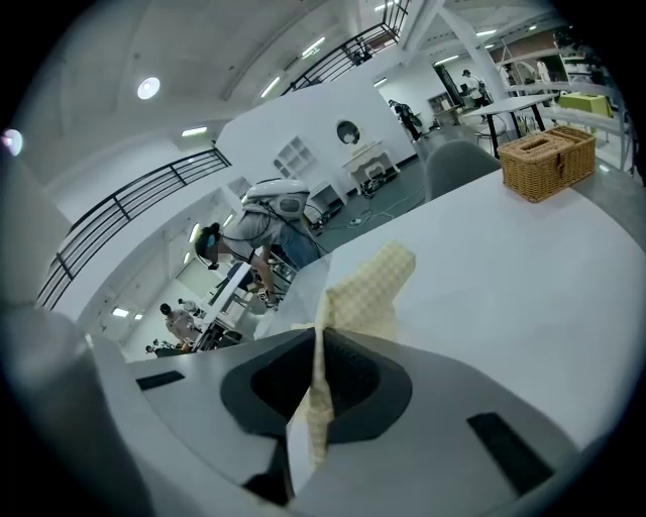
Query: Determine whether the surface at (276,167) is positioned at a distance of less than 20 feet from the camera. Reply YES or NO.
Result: YES.
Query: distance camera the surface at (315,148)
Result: 10.1 feet.
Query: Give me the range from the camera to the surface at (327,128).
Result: 9.1 feet.
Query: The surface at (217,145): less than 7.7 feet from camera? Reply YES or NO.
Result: NO.
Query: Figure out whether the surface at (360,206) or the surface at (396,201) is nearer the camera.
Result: The surface at (396,201).
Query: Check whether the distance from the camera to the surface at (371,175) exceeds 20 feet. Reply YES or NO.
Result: NO.
